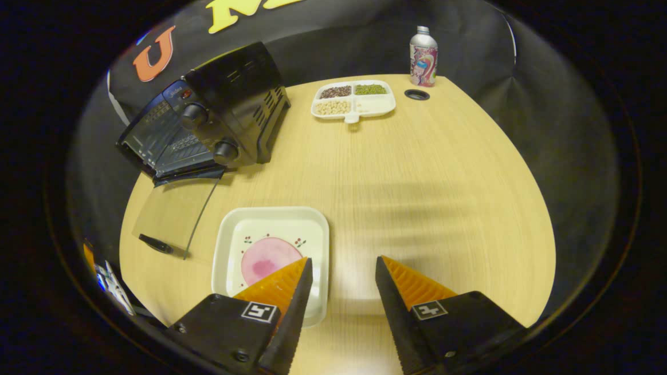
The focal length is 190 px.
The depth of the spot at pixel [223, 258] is 0.200 m.
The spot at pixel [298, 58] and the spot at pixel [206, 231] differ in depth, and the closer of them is the spot at pixel [206, 231].
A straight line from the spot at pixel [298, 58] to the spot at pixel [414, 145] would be 0.476 m long.
